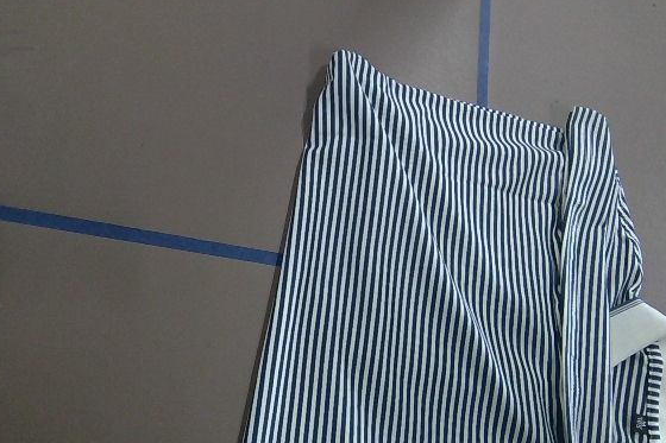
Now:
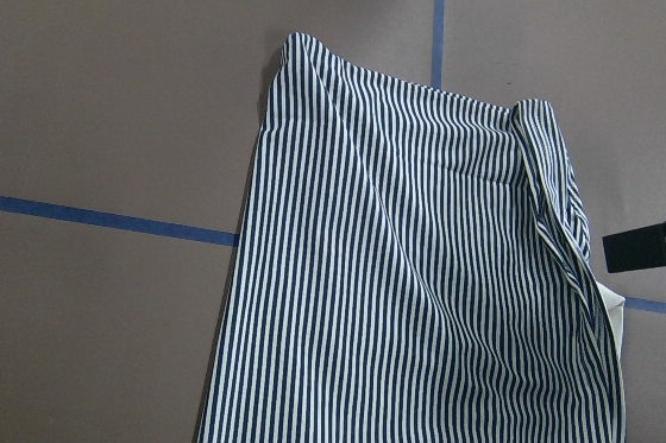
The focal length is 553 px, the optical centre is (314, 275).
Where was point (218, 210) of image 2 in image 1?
[262, 229]
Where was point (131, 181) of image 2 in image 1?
[176, 198]
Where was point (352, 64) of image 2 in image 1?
[397, 82]
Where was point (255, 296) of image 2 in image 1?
[298, 314]
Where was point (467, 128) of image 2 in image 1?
[515, 147]
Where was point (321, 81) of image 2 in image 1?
[367, 98]
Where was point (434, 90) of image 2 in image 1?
[480, 108]
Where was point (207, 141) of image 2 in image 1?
[252, 159]
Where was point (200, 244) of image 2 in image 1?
[243, 261]
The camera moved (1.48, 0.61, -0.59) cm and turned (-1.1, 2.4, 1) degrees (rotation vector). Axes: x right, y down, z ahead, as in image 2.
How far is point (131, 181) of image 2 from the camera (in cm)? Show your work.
In image 1: (176, 198)
Lens distortion: small
Without the rotation = (176, 198) rotated by (1.1, -2.4, -1) degrees = (149, 189)
Shift in x = 149 - 131 = 18 px
Pixels from centre = 149 - 314 = -165 px
Depth = (focal length * move right - pixels from centre * move ahead) / shift = (553 * 1.48 - (-165) * (-0.59)) / 18 = (818.44 - 97.35) / 18 = 721.09 / 18 = 40.1 cm
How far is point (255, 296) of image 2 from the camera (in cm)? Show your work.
In image 1: (298, 314)
Lens distortion: small
Without the rotation = (298, 314) rotated by (1.1, -2.4, -1) degrees = (275, 304)
Shift in x = 275 - 255 = 20 px
Pixels from centre = 275 - 314 = -39 px
Depth = (focal length * move right - pixels from centre * move ahead) / shift = (553 * 1.48 - (-39) * (-0.59)) / 20 = (818.44 - 23.01) / 20 = 795.43 / 20 = 39.8 cm
